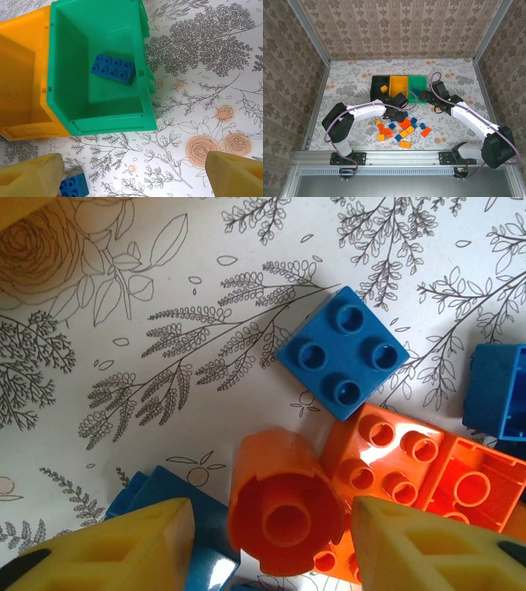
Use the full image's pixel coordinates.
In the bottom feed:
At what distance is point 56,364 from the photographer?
11.5 centimetres

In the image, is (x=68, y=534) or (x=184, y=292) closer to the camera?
(x=68, y=534)

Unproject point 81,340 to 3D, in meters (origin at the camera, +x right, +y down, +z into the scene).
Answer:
(-0.066, -0.019, 0.114)

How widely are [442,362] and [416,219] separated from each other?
54mm

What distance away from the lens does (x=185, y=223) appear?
0.110 meters

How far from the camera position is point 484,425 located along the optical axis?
111 millimetres

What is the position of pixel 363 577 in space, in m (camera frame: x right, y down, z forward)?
(0.026, 0.048, 0.083)

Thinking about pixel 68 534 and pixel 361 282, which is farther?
pixel 361 282

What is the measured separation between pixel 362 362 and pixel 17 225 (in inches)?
4.86

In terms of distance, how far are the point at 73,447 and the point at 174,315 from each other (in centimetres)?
6.3

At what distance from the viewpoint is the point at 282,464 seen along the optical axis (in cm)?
8.8

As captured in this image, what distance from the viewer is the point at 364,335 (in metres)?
0.100

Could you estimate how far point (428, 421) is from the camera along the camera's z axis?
0.418 ft

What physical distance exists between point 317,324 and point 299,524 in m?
0.059

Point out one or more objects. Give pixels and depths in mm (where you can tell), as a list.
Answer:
- blue square lego (343, 353): 101 mm
- round orange lego (284, 504)

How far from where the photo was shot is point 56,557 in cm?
6.1

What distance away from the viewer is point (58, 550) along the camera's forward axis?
2.51 inches
